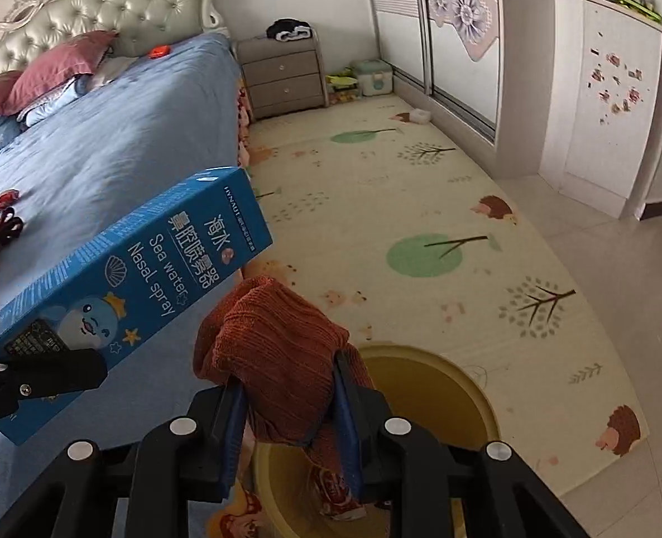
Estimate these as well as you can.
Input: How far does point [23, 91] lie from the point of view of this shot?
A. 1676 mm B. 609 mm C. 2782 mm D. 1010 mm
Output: D
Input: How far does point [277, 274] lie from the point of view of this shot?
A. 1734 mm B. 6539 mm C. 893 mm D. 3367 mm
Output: C
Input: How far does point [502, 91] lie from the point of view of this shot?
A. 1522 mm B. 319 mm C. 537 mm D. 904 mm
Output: D
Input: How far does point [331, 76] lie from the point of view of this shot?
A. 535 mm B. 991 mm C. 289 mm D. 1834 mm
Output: D
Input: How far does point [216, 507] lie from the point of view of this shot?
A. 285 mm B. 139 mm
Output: A
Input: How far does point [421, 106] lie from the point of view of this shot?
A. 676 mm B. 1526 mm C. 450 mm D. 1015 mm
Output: B
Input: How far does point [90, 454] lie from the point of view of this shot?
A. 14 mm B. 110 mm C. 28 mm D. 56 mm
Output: D
